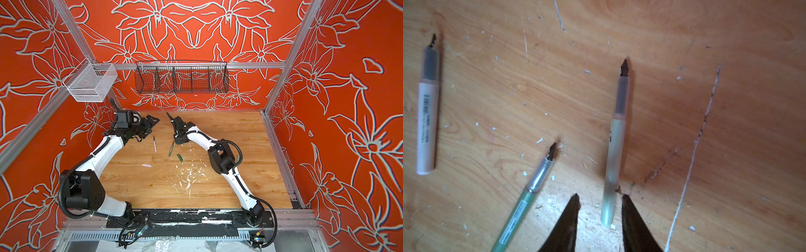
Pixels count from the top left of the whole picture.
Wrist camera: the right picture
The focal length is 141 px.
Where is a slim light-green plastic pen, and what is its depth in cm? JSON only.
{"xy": [613, 157], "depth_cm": 11.4}
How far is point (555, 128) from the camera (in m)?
0.124
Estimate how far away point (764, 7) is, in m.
0.102
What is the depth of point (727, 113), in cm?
10.7
